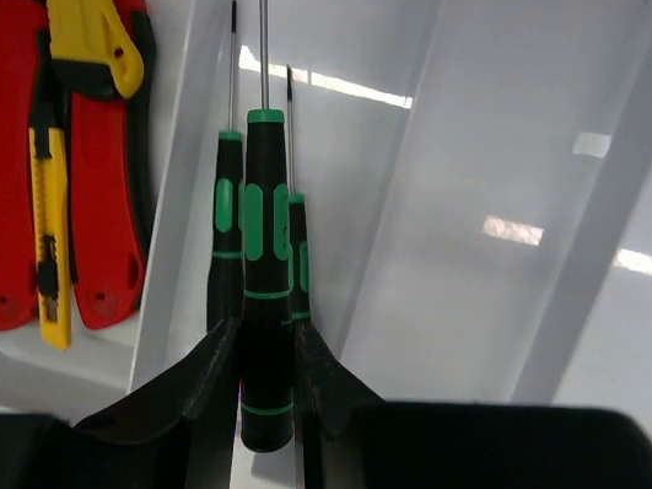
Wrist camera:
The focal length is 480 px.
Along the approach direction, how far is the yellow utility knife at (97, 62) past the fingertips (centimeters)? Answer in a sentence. The fingertips would draw level with the yellow utility knife at (97, 62) after a forward move of 8.6cm.
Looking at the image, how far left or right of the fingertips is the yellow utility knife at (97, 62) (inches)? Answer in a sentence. The off-center distance of the yellow utility knife at (97, 62) from the gripper centerline is 2.4in left.
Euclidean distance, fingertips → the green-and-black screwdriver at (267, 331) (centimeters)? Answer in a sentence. The green-and-black screwdriver at (267, 331) lies roughly 1.4cm from the fingertips.
